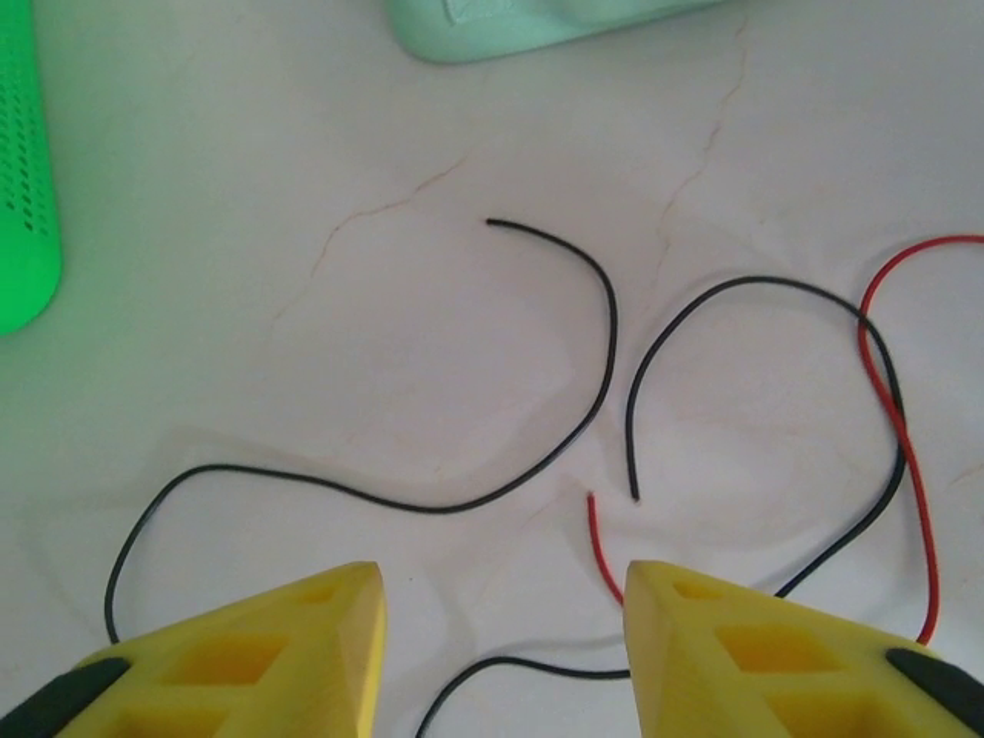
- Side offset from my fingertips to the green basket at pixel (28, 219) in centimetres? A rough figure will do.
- Probably 22cm to the left.
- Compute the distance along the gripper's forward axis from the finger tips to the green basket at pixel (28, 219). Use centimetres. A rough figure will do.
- Around 21cm forward.
